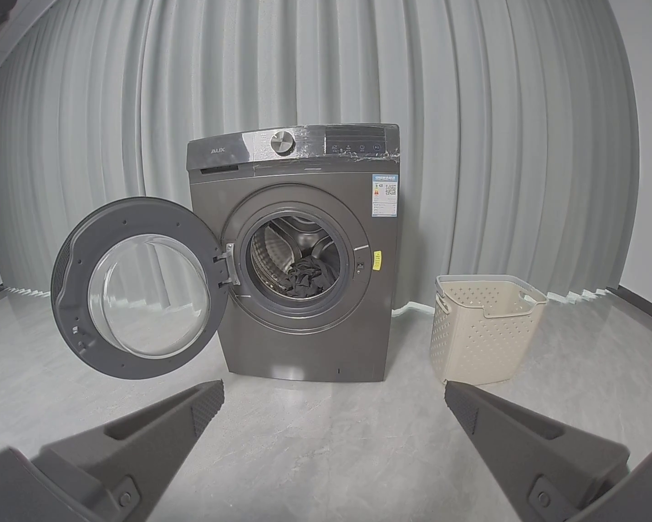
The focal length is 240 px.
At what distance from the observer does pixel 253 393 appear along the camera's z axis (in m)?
0.769

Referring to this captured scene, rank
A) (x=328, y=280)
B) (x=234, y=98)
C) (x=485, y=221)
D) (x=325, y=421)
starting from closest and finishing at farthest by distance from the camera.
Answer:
(x=325, y=421) < (x=328, y=280) < (x=234, y=98) < (x=485, y=221)

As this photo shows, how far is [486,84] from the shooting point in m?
0.879

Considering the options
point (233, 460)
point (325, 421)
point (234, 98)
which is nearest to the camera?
point (233, 460)

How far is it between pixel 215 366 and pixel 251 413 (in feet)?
1.016

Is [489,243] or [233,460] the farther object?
[489,243]

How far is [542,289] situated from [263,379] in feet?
5.642

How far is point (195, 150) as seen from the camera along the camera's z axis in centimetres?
58.7

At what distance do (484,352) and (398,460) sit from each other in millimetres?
444

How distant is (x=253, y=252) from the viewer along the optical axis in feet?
2.433

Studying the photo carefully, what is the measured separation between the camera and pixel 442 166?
1058mm

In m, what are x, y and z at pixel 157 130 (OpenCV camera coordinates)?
(-0.929, -0.719, 1.040)

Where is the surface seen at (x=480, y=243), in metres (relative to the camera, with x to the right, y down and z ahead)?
(0.843, -0.101, 1.151)

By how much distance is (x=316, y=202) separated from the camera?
61.9cm

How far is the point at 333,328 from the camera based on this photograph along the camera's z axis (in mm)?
729

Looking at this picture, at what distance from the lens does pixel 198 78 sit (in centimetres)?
93.0

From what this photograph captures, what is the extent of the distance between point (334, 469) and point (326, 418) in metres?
0.179

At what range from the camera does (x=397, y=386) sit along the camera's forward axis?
0.785 metres

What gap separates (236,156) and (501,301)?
111.5 cm

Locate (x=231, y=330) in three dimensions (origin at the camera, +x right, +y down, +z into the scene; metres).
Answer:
(-0.326, 0.239, 0.768)

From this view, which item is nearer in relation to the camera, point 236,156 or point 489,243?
point 236,156

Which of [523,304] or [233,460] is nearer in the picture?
[233,460]

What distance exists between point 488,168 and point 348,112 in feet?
2.484
